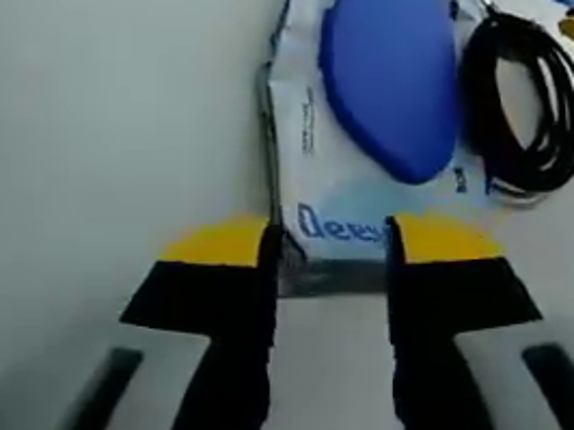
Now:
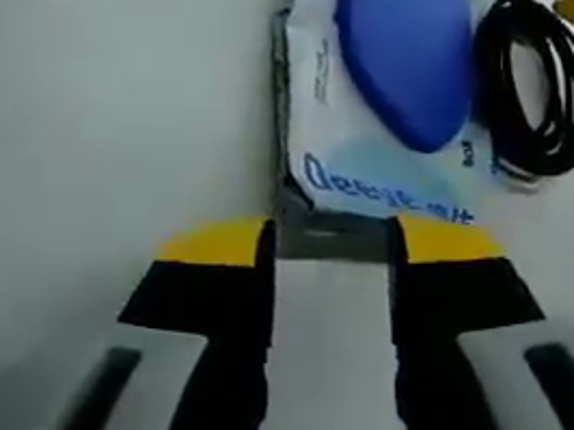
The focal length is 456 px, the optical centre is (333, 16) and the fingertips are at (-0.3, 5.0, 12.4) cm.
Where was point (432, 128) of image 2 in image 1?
[423, 160]
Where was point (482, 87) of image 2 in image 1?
[470, 112]
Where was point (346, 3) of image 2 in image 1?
[328, 46]
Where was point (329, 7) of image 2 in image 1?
[311, 54]
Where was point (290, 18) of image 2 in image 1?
[272, 72]
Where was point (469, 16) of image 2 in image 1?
[453, 42]
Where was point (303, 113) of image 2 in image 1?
[292, 165]
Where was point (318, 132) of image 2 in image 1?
[308, 182]
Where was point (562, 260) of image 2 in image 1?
[560, 264]
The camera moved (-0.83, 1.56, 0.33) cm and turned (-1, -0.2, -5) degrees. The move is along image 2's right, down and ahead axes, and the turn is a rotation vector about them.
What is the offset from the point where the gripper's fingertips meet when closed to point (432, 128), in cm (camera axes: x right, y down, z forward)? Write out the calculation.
In image 1: (423, 160)
Lens distortion: too large to triangulate
Depth by eye ≈ 18.9 cm
Right of the camera ≈ 4.3 cm
Down from the camera ≈ 4.8 cm
From the fingertips = (right, down, depth) - fingertips = (4.3, 4.8, 18.9) - (-0.3, 5.0, 12.4) = (4.6, -0.2, 6.5) cm
If I closed now, would that point be between the fingertips? no
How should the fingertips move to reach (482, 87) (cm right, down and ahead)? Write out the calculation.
In image 1: (470, 112)
Lens distortion: too large to triangulate
Depth by eye ≈ 21.4 cm
Right of the camera ≈ 7.3 cm
Down from the camera ≈ 3.5 cm
From the fingertips = (right, down, depth) - fingertips = (7.3, 3.5, 21.4) - (-0.3, 5.0, 12.4) = (7.6, -1.5, 9.0) cm
If I closed now, would that point be between the fingertips? no
